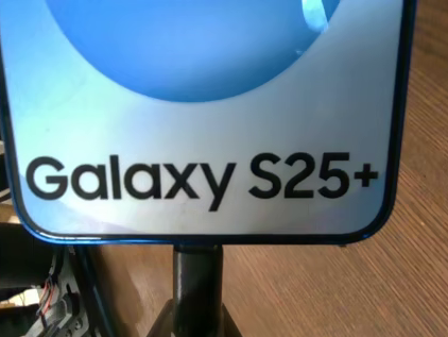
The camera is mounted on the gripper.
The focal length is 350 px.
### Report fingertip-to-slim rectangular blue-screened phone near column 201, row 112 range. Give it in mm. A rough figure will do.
59 mm

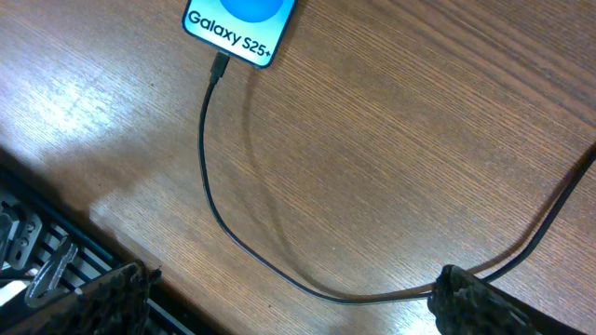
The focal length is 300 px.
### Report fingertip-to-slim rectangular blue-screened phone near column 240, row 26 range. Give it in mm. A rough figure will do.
209 mm

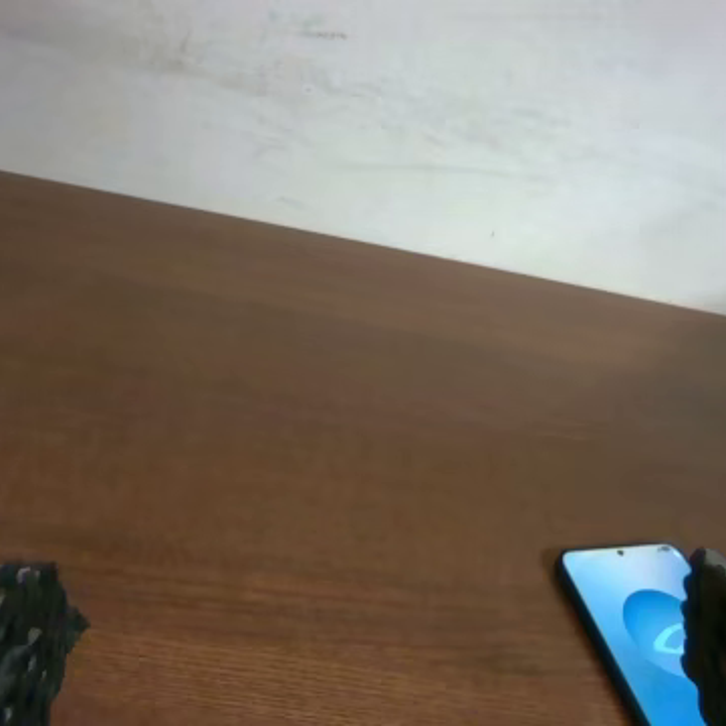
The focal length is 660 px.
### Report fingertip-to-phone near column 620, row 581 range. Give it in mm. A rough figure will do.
266 mm

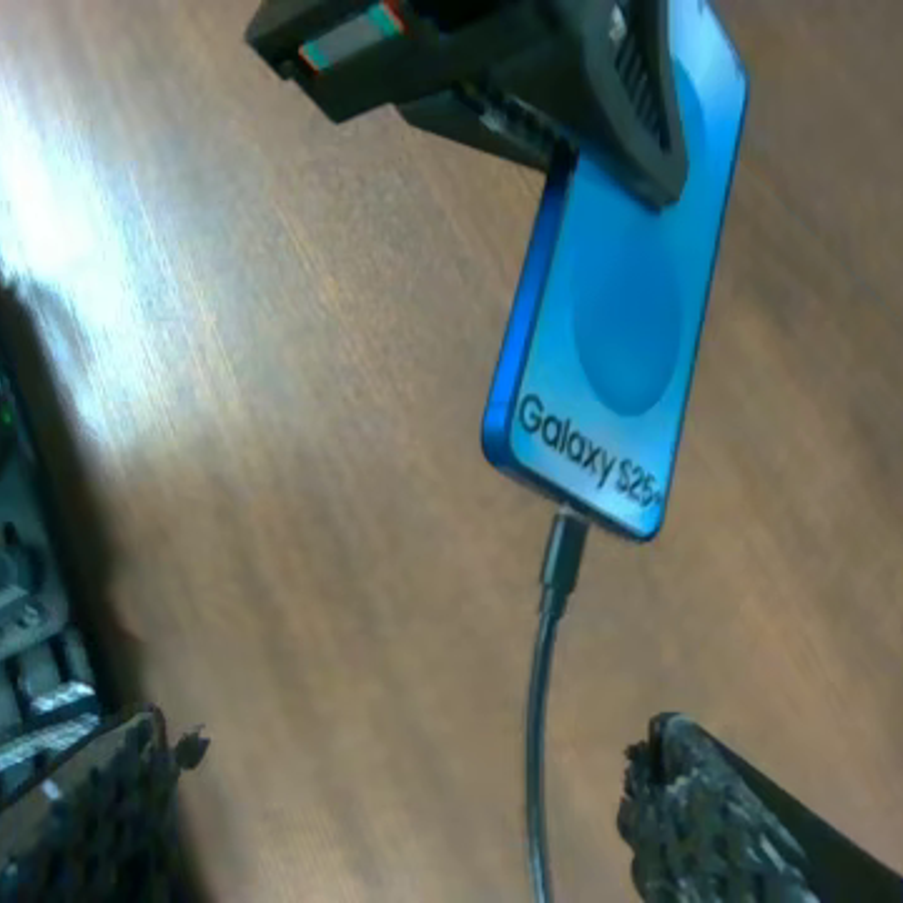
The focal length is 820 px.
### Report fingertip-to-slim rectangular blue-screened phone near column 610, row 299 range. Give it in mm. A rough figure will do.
139 mm

